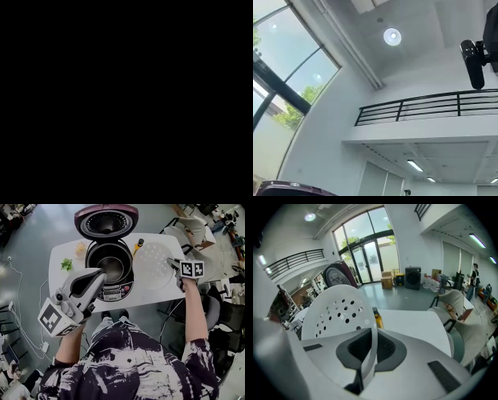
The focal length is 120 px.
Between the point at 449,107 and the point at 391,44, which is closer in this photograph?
the point at 449,107

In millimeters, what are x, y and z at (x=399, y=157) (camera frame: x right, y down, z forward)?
(765, 2074, 3977)

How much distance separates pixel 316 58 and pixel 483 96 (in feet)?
15.360

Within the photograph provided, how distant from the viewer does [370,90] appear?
16.741 feet

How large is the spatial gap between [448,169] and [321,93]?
5.014m

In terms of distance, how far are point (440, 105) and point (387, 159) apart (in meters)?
3.179

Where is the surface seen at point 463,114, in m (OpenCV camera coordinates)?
(1.963, 0.258, 2.294)

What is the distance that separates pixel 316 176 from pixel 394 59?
15.588 ft

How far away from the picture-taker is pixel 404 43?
15.118 ft

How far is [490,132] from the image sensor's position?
1459mm

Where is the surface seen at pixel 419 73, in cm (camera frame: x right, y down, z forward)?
(143.9, -91.4, 415.2)

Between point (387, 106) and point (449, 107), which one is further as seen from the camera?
point (387, 106)

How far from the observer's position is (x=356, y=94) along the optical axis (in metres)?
4.507

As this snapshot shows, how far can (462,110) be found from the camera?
221.6 cm

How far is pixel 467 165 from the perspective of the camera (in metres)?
2.789

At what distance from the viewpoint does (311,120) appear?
3.178 m

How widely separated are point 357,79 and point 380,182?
4118mm

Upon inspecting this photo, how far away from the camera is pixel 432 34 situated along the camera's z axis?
397.9 centimetres

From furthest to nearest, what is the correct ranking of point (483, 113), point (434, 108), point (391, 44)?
1. point (391, 44)
2. point (434, 108)
3. point (483, 113)

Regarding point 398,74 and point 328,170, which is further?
point 398,74

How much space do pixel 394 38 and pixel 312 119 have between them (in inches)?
122.38

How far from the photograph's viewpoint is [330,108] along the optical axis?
3.664 m

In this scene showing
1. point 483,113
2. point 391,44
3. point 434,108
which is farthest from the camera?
point 391,44
